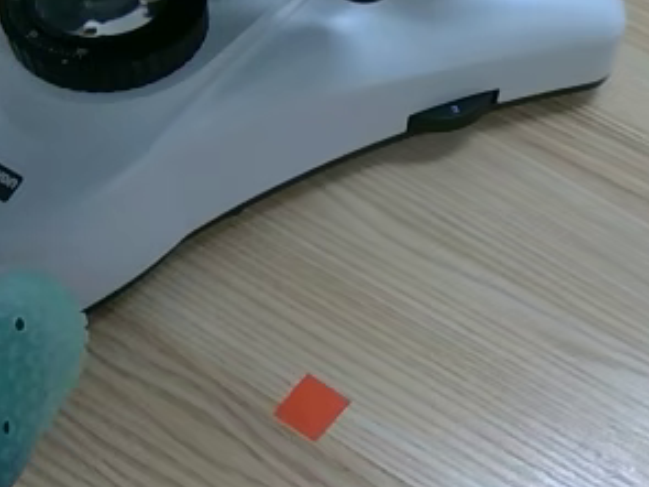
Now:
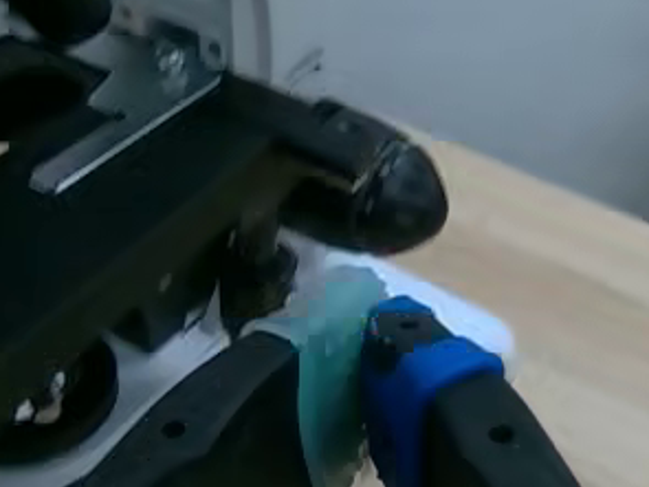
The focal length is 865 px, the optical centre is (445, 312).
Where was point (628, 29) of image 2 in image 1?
out of view
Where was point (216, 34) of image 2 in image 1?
out of view
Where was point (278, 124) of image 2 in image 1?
out of view
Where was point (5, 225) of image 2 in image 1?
out of view
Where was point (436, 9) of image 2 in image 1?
out of view
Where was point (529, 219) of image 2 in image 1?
out of view
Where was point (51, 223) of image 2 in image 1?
out of view
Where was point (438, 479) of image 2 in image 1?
on the gripper
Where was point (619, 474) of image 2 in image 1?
out of view
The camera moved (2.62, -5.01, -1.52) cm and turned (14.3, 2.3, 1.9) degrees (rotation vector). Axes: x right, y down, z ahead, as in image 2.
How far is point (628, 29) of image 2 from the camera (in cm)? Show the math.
Same point in image 1: out of view, so can't triangulate
Estimated depth ≈ 134.9 cm
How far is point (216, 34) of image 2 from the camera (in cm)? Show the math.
Same point in image 1: out of view, so can't triangulate
Estimated depth ≈ 28.3 cm
